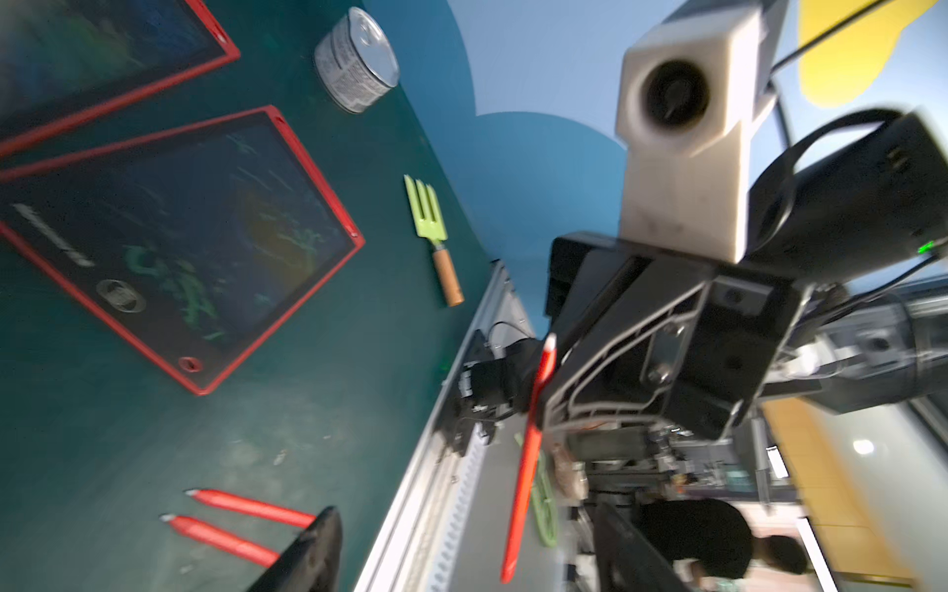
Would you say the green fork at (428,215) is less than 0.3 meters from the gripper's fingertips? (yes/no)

No

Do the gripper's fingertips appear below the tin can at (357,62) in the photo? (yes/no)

Yes.

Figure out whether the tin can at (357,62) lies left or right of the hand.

The answer is left.

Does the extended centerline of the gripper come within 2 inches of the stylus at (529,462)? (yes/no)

Yes

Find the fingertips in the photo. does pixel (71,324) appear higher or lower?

In the photo, pixel (71,324) appears higher than the fingertips.

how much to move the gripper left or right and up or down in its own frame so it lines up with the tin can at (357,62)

It's 116 millimeters left and 158 millimeters up.

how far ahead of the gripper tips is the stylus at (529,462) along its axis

About 27 millimeters.

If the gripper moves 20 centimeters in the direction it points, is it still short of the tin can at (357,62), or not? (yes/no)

Yes

